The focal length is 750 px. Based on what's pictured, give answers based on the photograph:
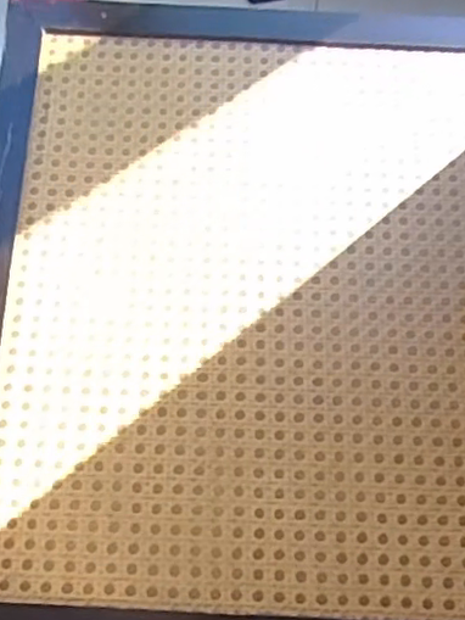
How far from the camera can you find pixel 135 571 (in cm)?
45.0

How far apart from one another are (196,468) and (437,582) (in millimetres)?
165

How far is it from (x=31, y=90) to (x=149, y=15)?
0.115 metres

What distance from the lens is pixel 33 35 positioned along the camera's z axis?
599 millimetres

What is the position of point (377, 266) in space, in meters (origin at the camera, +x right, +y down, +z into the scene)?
(0.103, -0.031, 0.544)

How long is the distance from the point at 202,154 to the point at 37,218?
0.437ft

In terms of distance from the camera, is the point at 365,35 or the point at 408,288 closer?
the point at 408,288

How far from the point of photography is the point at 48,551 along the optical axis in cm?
45.3

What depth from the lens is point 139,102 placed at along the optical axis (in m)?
0.590

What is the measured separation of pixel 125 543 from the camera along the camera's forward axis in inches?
18.00

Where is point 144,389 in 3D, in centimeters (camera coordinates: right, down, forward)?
(-6.0, 5.3, 49.8)

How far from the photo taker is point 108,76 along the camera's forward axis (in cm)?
59.7

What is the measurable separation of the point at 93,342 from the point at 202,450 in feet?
0.349

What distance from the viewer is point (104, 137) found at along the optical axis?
0.576m

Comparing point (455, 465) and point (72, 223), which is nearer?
point (455, 465)

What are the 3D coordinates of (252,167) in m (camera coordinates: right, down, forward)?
(0.014, -0.106, 0.570)

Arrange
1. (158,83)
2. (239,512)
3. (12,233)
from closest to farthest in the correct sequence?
1. (239,512)
2. (12,233)
3. (158,83)

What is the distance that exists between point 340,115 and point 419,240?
0.118 meters

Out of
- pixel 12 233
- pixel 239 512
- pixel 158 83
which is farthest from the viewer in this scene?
pixel 158 83

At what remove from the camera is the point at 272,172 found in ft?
1.861

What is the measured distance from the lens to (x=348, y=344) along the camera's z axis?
519 millimetres

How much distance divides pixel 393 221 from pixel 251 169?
0.365 feet

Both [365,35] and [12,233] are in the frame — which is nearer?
[12,233]
